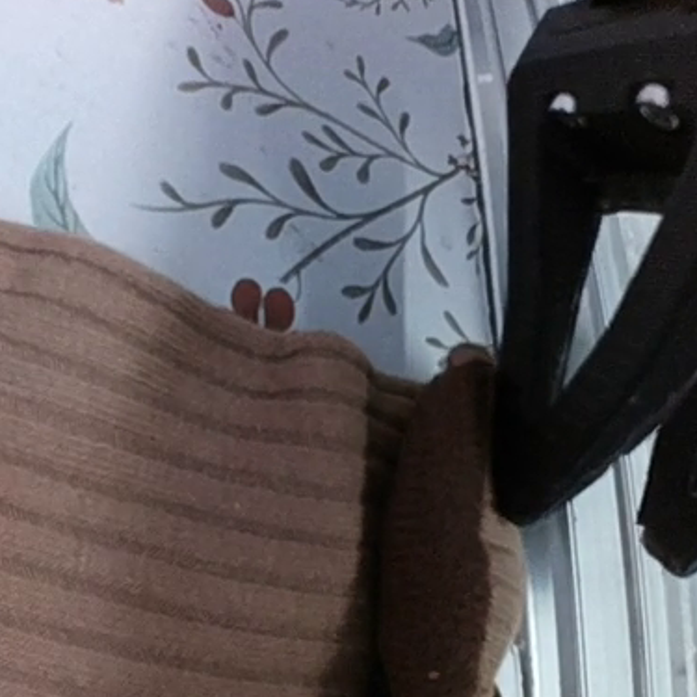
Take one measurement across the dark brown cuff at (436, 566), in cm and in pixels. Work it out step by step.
Actual size ~ 2.1 cm
Edge pixels: (381, 566), (523, 566)
Size in pixels = 523 - 381 = 142 px
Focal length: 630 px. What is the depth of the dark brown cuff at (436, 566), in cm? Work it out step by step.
Depth = focal length * actual size / size in pixels = 630 * 2.1 / 142 = 9.3 cm
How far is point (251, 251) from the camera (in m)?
0.11
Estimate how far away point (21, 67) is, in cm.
8.4
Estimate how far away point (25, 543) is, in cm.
6.5
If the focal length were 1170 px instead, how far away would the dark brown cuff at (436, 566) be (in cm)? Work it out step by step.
Depth = focal length * actual size / size in pixels = 1170 * 2.1 / 142 = 17.3 cm
